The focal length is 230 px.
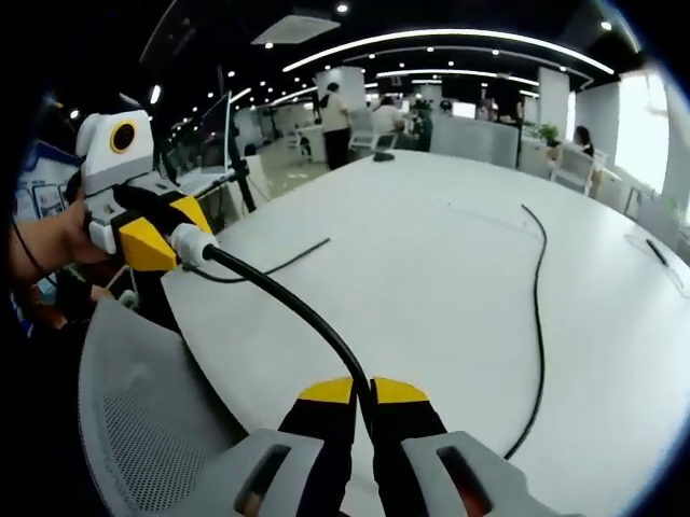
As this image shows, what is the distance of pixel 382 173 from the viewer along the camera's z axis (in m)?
0.773

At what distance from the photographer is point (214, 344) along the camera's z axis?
28.1 centimetres

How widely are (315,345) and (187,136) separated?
619.9 cm

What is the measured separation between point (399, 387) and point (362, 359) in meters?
0.167

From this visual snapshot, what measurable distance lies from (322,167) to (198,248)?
4159mm

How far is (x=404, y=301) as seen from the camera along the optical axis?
311mm

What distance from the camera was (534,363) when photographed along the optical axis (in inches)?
7.73

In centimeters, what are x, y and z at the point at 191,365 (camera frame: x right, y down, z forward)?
(-24.9, 14.9, 25.7)

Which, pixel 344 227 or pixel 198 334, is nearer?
pixel 198 334

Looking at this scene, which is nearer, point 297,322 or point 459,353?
point 459,353

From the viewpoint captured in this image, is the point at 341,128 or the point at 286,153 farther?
the point at 286,153

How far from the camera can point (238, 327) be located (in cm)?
30.2

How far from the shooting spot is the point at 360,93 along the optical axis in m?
4.583

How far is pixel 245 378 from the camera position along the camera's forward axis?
23.7cm

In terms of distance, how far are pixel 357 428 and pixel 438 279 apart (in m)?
0.240

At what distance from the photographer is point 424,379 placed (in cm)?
21.8

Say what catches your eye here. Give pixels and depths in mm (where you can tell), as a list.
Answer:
- mesh chair [162, 416]
- gland [194, 245]: 96 mm
- cable [289, 303]

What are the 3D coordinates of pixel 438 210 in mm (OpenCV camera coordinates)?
(199, -138, 510)
